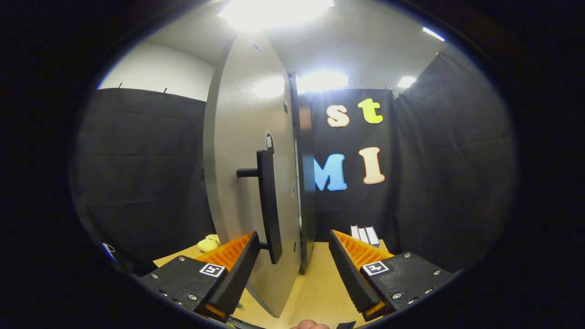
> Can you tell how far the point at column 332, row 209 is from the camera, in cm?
It's roughly 103.4 centimeters from the lens.
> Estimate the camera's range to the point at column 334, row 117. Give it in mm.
Close to 1078 millimeters.
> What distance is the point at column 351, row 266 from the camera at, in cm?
It's about 7.7 centimeters away.
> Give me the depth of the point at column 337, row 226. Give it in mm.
About 1013 millimeters.
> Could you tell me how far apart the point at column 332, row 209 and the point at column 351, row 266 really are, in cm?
It's about 101.3 centimeters.
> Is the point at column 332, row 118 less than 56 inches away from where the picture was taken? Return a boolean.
True
